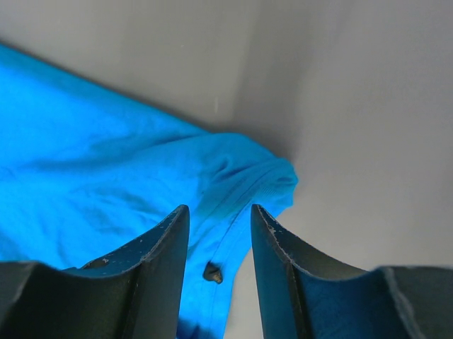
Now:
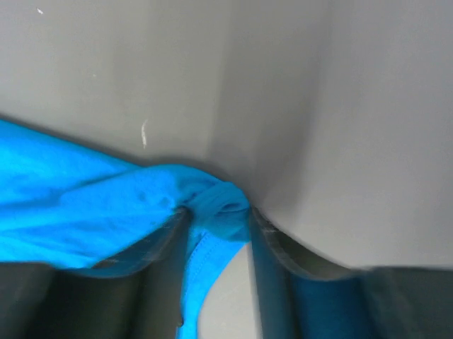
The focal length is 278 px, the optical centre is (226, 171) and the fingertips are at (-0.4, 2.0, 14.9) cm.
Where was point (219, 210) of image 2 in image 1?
[272, 181]
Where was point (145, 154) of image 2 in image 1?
[214, 121]
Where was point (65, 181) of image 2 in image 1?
[138, 140]
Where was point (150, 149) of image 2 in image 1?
[219, 117]
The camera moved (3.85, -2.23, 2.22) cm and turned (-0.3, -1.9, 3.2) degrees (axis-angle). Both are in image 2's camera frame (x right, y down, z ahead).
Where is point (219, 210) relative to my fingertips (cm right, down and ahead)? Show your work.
In image 1: (272, 181)
Lens distortion: small
Corrected for the turn = (272, 181) rotated by (0.3, 1.9, -3.2) degrees = (282, 177)
Shift in x = 282 - 219 = 63 px
Pixels from centre = 282 - 226 = 56 px
Depth = (focal length * move right - pixels from centre * move ahead) / shift = (278 * 3.85 - 56 * 2.22) / 63 = (1070.3 - 124.32) / 63 = 945.98 / 63 = 15.0 cm
Right of the camera = (x - centre x) * depth / focal length = (219 - 226) * 15.0 / 278 = -0.4 cm
Down from the camera = (y - centre y) * depth / focal length = (210 - 171) * 15.0 / 278 = 2.1 cm
From the fingertips = (right, down, depth) - fingertips = (-0.4, 2.1, 15.0) - (-0.4, 2.0, 14.9) = (0.0, 0.1, 0.1) cm
Is that point where the fingertips would close? yes
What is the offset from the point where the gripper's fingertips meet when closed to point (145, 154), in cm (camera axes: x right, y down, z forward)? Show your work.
In image 1: (214, 121)
Lens distortion: small
Corrected for the turn = (214, 121) rotated by (0.3, 1.9, -3.2) degrees = (220, 120)
Shift in x = 220 - 145 = 75 px
Pixels from centre = 220 - 226 = -6 px
Depth = (focal length * move right - pixels from centre * move ahead) / shift = (278 * 3.85 - (-6) * 2.22) / 75 = (1070.3 - (-13.32)) / 75 = 1083.62 / 75 = 14.4 cm
Right of the camera = (x - centre x) * depth / focal length = (145 - 226) * 14.4 / 278 = -4.2 cm
Down from the camera = (y - centre y) * depth / focal length = (154 - 171) * 14.4 / 278 = -0.9 cm
From the fingertips = (right, down, depth) - fingertips = (-4.2, -0.9, 14.4) - (-0.4, 2.0, 14.9) = (-3.8, -2.9, -0.5) cm
Is that point where the fingertips would close? no
